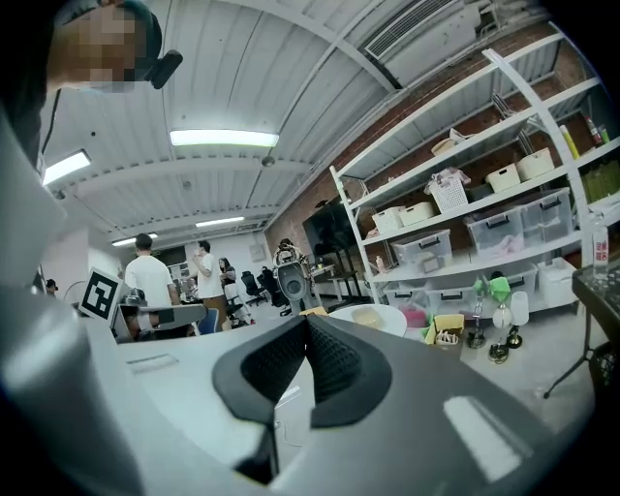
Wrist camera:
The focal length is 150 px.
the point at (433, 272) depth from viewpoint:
3.1 feet
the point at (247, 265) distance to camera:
15.7 feet
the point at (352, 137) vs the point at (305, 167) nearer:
The point at (352, 137)
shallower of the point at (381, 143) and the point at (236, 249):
The point at (381, 143)
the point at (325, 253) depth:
7.7 feet
